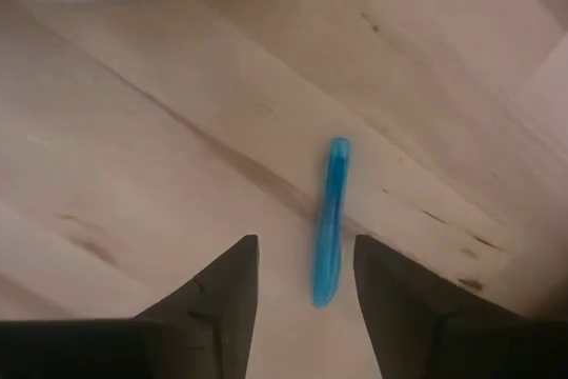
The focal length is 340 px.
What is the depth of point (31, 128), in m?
0.165
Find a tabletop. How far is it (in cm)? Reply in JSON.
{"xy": [101, 158], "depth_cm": 16.9}
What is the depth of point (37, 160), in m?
0.170
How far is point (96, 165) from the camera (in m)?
0.170
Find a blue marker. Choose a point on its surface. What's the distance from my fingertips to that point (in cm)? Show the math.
Where the fingertips would meet: pixel (310, 250), depth ≈ 10.9 cm
Blue marker: pixel (329, 219), depth ≈ 17.1 cm
Forward = object depth - fingertip depth = 17.1 - 10.9 = 6.2 cm
Right of the fingertips ≈ 1.6 cm
Down from the fingertips ≈ -0.5 cm
Total distance = √(forward² + right² + down²) = √(6.2² + 1.6² + (-0.5)²) = 6.4 cm
